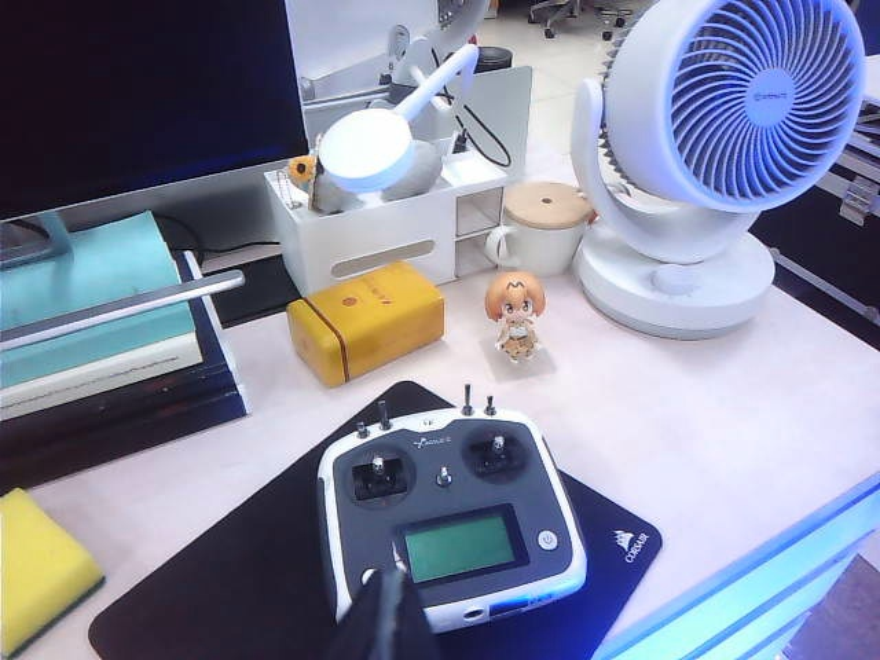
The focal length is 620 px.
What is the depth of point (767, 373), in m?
0.620
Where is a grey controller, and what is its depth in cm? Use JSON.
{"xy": [447, 510], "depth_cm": 43.1}
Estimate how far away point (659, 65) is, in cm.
50.9
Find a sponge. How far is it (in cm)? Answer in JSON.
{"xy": [40, 569], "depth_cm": 42.0}
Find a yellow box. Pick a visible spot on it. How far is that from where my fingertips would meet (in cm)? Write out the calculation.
Where the fingertips would meet: pixel (390, 581), depth ≈ 9.5 cm
Yellow box: pixel (365, 321), depth ≈ 58.4 cm
Forward = object depth − fingertip depth = 58.4 − 9.5 = 48.9 cm
Right of the fingertips ≈ -7.2 cm
Down from the fingertips ≈ -4.8 cm
Distance = √(forward² + right² + down²) = √(48.9² + (-7.2)² + (-4.8)²) = 49.7 cm
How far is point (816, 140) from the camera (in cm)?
55.0
